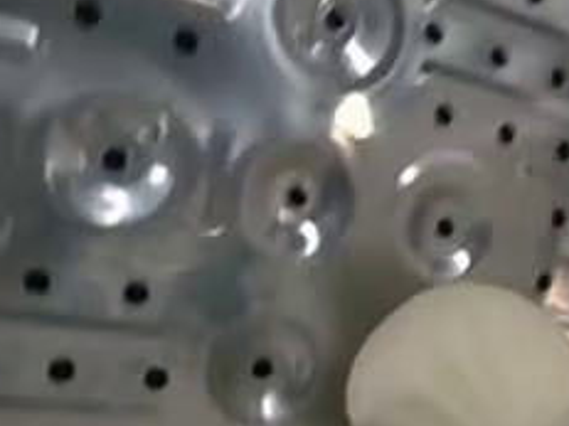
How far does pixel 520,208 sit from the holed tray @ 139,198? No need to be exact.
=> 125mm
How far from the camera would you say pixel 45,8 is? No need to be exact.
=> 217mm
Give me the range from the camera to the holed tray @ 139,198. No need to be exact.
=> 230mm
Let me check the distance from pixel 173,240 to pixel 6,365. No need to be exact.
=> 53mm
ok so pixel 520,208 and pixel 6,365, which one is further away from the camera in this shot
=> pixel 520,208
